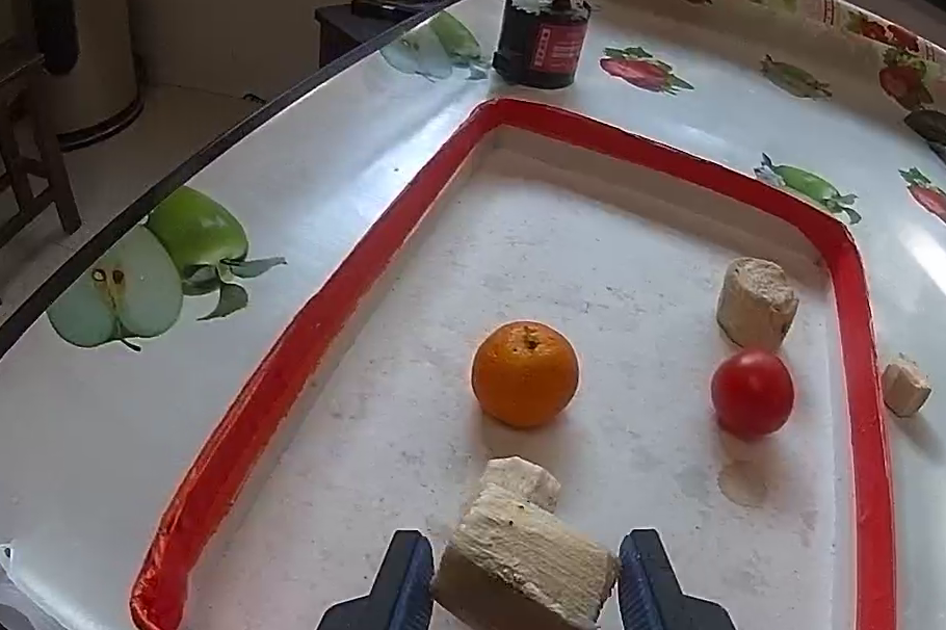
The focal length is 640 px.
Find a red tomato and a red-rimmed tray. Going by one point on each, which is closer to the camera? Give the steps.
Red tomato: pixel (754, 392), depth ≈ 21.9 cm
Red-rimmed tray: pixel (297, 360), depth ≈ 19.5 cm
Comparison: 19.5 < 21.9
Closer: red-rimmed tray
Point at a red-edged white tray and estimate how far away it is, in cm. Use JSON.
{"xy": [356, 435], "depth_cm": 20.6}
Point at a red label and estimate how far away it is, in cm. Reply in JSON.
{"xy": [557, 45], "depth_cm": 37.9}
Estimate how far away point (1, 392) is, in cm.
16.6
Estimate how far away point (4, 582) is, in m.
0.133
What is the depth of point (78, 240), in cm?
124.8
